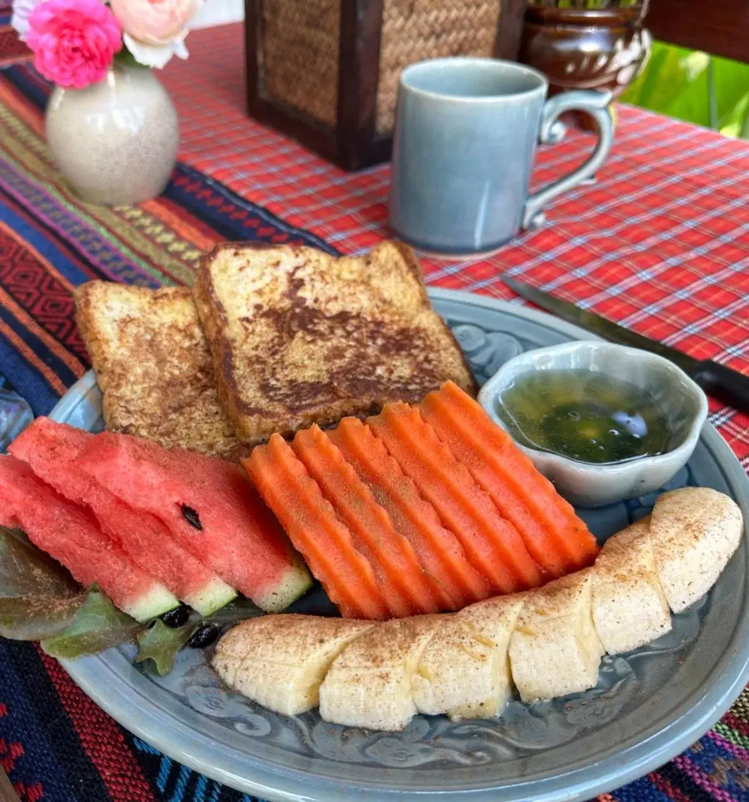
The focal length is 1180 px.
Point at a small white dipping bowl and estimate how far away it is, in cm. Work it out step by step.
Pixel: (620, 369)
Endpoints: (486, 381), (695, 444)
Apparent size = sqrt((695 - 486)^2 + (444 - 381)^2) = 218 px
Physical size: about 8.4 cm
Depth = focal length * physical size / apparent size = 1180 * 8.4 / 218 = 45.5 cm
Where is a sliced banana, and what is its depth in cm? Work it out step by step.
Pixel: (283, 657)
Endpoints: (219, 674), (373, 627)
Apparent size = sqrt((373 - 219)^2 + (674 - 627)^2) = 161 px
Physical size: about 5.0 cm
Depth = focal length * physical size / apparent size = 1180 * 5.0 / 161 = 36.6 cm
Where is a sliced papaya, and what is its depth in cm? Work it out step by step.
Pixel: (457, 499)
Endpoints: (384, 407), (527, 587)
Apparent size = sqrt((527 - 384)^2 + (587 - 407)^2) = 230 px
Physical size: about 7.8 cm
Depth = focal length * physical size / apparent size = 1180 * 7.8 / 230 = 40.0 cm
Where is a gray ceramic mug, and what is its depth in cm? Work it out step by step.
Pixel: (478, 151)
Endpoints: (393, 228), (596, 91)
Apparent size = sqrt((596 - 393)^2 + (228 - 91)^2) = 245 px
Physical size: about 12.2 cm
Depth = focal length * physical size / apparent size = 1180 * 12.2 / 245 = 58.8 cm
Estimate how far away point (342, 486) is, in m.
0.40
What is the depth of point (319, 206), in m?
0.66
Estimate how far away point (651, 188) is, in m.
0.70
